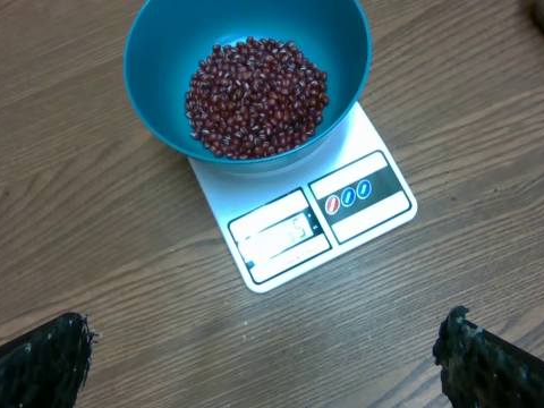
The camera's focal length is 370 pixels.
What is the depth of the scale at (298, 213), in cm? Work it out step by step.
True span ~ 15.1 cm
Opposite edges: (220, 229), (388, 152)
Apparent span = sqrt((388 - 220)**2 + (229 - 152)**2) = 185 px
Depth = focal length * true span / apparent span = 370 * 15.1 / 185 = 30.2 cm
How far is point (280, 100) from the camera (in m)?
0.286
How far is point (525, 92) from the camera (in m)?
0.331
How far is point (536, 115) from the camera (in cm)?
32.4
